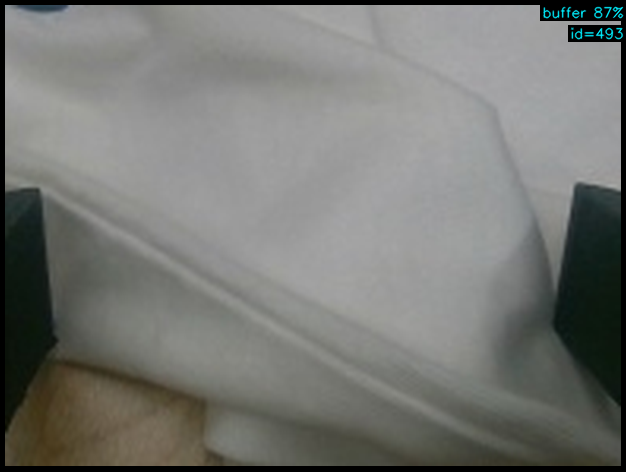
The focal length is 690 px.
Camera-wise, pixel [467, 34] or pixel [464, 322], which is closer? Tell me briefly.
Pixel [464, 322] is nearer.
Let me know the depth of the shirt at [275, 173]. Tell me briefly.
9.5 cm, roughly.
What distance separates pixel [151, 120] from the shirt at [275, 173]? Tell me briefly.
Approximately 2.0 cm.
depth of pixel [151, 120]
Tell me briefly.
Pixel [151, 120] sits about 9.9 cm away.
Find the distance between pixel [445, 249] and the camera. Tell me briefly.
It's about 9.2 cm away.
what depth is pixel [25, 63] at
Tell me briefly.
Pixel [25, 63] sits about 10.0 cm away.
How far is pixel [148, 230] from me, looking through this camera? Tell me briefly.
Approximately 8.8 cm.
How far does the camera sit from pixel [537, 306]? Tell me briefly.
About 9.5 cm from the camera.
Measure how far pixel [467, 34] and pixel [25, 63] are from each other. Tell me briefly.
Best guess: 8.0 cm.
